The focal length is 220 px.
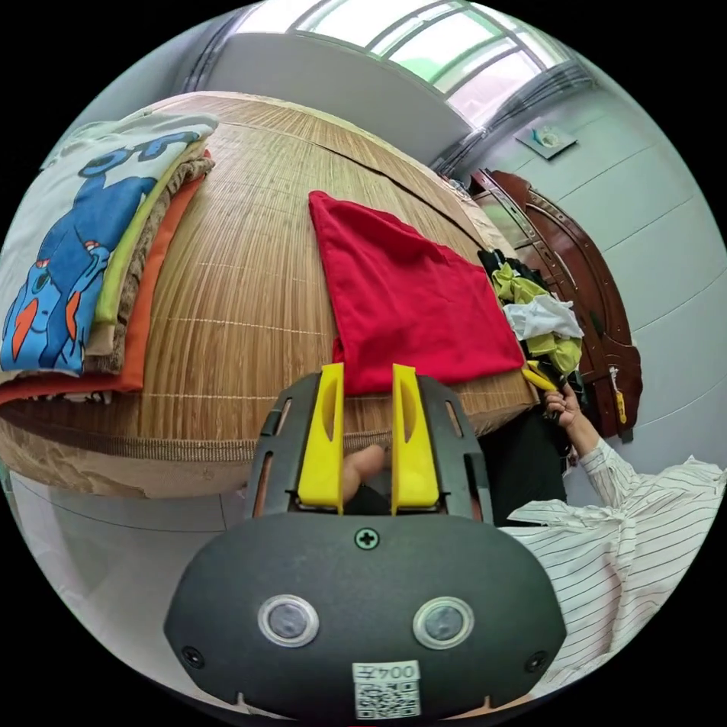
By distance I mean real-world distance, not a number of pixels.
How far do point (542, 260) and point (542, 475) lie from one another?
5.353ft

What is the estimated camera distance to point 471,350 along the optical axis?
469 mm

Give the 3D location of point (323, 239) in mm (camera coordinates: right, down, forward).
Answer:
(-68, -209, 328)

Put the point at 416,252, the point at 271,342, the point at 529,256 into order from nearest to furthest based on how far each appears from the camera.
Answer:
the point at 271,342 → the point at 416,252 → the point at 529,256

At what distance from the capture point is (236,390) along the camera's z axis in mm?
191

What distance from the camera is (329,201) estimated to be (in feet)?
1.18

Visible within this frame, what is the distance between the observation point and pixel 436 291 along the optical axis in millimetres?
485

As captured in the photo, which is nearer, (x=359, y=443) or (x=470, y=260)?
(x=359, y=443)

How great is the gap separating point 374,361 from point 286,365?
0.12 metres

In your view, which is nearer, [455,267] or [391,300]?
[391,300]

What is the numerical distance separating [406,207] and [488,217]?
157.7cm

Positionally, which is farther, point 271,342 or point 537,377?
point 537,377

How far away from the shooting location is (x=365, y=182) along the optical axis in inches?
22.33

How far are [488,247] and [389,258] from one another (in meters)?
1.24

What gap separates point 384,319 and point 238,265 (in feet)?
0.75

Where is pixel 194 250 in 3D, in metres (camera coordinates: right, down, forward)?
(-0.225, -0.152, 0.211)

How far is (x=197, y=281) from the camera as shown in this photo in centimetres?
20.2

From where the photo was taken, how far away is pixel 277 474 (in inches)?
2.58

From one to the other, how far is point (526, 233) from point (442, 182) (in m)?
0.86

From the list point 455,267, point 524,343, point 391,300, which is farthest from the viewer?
point 524,343

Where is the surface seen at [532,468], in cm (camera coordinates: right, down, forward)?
(53.3, 32.5, 50.2)

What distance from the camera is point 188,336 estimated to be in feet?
0.59

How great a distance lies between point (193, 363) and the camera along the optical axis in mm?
175
